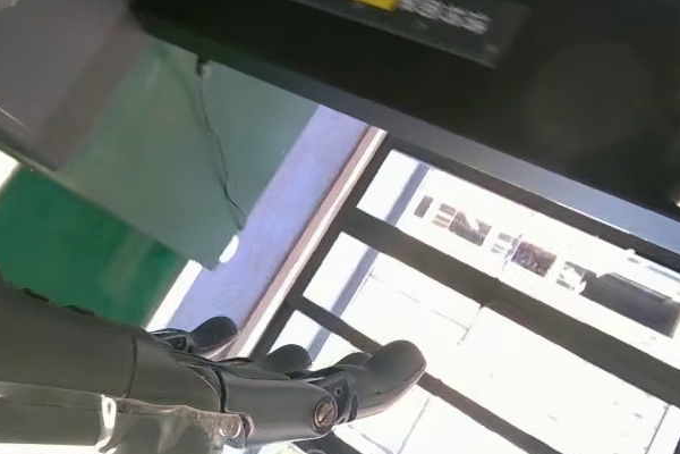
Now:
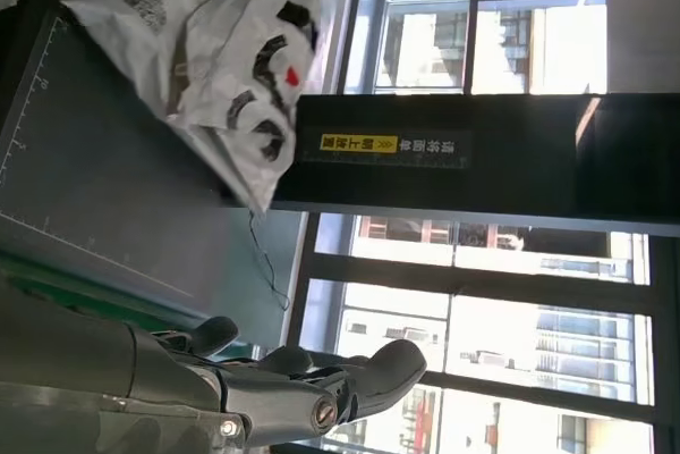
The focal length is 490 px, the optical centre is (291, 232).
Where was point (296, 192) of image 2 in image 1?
[227, 32]
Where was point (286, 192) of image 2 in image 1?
[215, 26]
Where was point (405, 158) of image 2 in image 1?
[399, 22]
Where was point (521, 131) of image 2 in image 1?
[616, 28]
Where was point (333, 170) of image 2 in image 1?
[291, 15]
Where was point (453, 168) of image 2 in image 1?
[470, 59]
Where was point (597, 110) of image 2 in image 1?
out of view
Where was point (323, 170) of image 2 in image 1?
[277, 11]
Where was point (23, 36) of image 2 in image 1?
out of view
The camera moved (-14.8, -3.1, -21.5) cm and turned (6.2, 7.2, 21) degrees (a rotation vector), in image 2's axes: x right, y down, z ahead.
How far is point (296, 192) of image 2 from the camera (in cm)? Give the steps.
In image 1: (227, 32)
Lens distortion: small
Without the rotation = (227, 32) rotated by (-6.2, -7.2, -21) degrees = (109, 132)
Shift in x = 109 - 296 = -187 px
Pixels from centre = 109 - 291 = -182 px
Depth = (focal length * move right - pixels from centre * move ahead) / shift = (490 * (-14.8) - (-182) * (-21.5)) / (-187) = (-7252 - 3913) / (-187) = -11165 / (-187) = 59.7 cm
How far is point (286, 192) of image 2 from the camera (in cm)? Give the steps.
In image 1: (215, 26)
Lens distortion: small
Without the rotation = (215, 26) rotated by (-6.2, -7.2, -21) degrees = (95, 130)
Shift in x = 95 - 286 = -191 px
Pixels from centre = 95 - 291 = -196 px
Depth = (focal length * move right - pixels from centre * move ahead) / shift = (490 * (-14.8) - (-196) * (-21.5)) / (-191) = (-7252 - 4214) / (-191) = -11466 / (-191) = 60.0 cm
